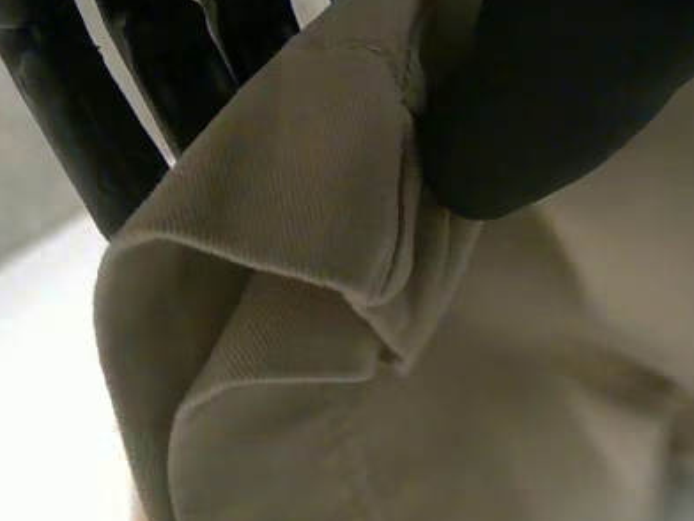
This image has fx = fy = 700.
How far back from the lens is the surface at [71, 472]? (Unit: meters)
0.305 m

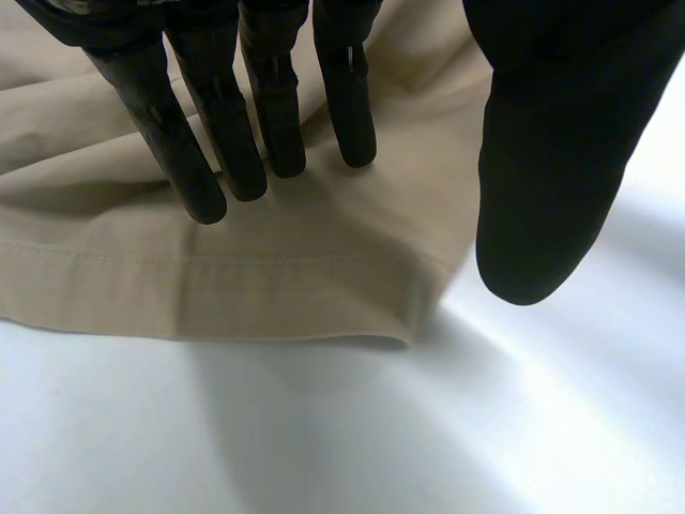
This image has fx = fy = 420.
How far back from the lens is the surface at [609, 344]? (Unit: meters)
0.148 m

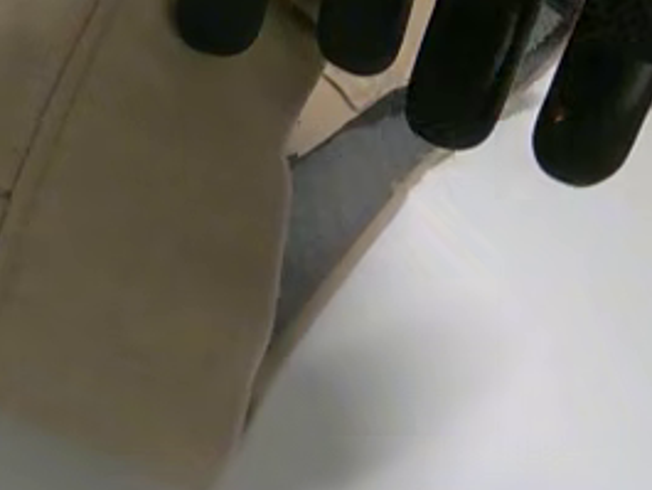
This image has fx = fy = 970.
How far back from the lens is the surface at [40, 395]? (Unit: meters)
0.152 m

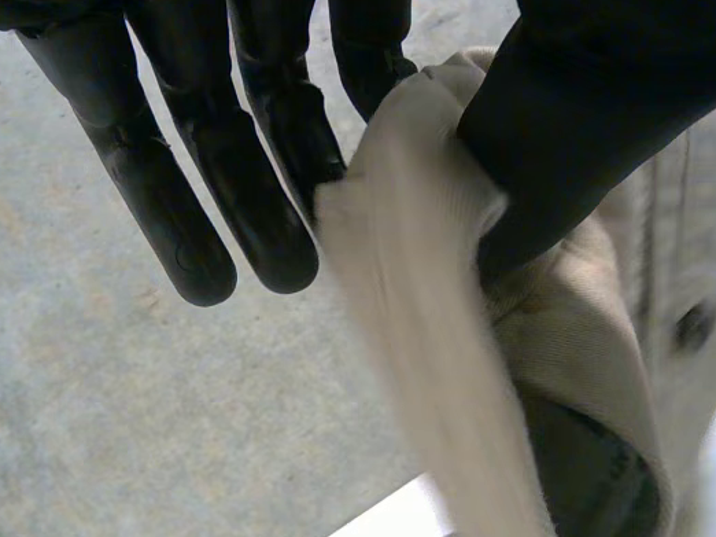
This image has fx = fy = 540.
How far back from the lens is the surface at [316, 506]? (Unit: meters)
0.739 m

